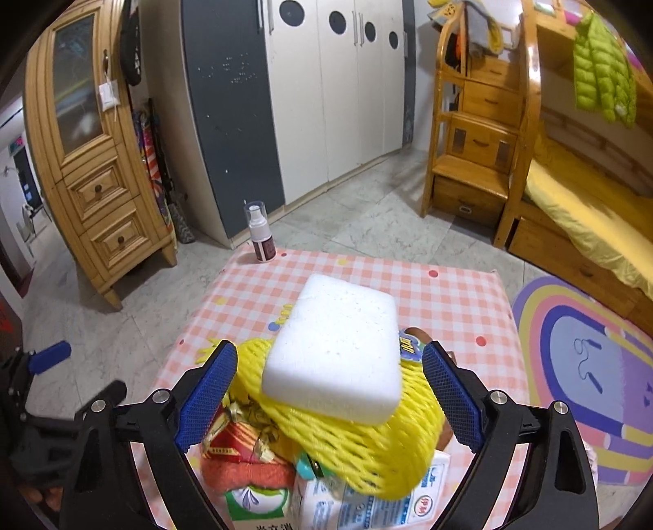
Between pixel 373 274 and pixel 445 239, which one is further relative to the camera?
pixel 445 239

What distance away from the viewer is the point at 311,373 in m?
0.11

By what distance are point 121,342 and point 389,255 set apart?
1220 mm

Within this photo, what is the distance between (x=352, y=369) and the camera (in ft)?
0.38

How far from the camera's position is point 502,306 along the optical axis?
309mm

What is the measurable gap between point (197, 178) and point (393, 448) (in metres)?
1.14

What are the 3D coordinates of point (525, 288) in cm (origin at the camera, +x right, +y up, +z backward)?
(85.8, -4.7, -86.1)

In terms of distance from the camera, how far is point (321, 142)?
1.30 meters

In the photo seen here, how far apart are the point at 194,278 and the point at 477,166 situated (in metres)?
1.58

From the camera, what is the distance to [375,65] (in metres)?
1.30

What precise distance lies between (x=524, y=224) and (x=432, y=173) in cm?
52.5

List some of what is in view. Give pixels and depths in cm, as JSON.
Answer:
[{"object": "white foam block", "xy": [335, 351], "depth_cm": 12.3}]

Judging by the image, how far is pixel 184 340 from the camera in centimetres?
29.2

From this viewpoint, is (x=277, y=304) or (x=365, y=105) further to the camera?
(x=365, y=105)

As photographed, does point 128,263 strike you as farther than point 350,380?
Yes

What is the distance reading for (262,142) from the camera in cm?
98.8

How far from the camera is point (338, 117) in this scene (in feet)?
4.26

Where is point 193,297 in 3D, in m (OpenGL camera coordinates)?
(-0.564, -0.082, -0.935)
